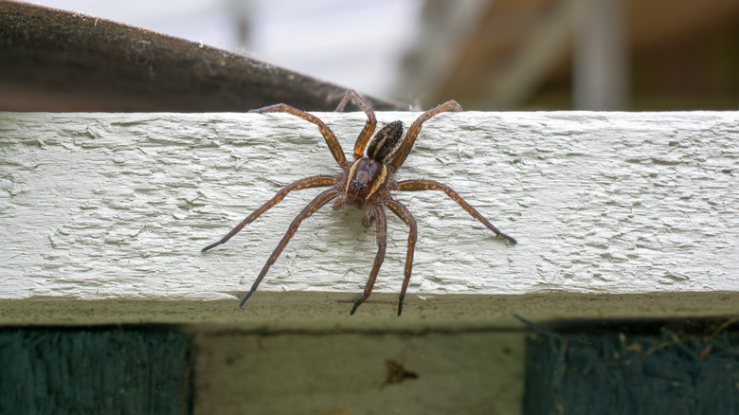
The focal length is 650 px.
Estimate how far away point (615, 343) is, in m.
0.139
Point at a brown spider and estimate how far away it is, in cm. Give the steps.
Position in the image: (361, 187)
Endpoints: (205, 249), (460, 110)
Size in pixels = √((460 - 205)² + (249 - 110)²) = 290 px
True size ≈ 5.8 cm
Distance = focal length · true size / size in pixels = 650 · 5.8 / 290 = 13.0 cm
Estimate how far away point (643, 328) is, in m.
0.141
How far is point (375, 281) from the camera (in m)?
0.121
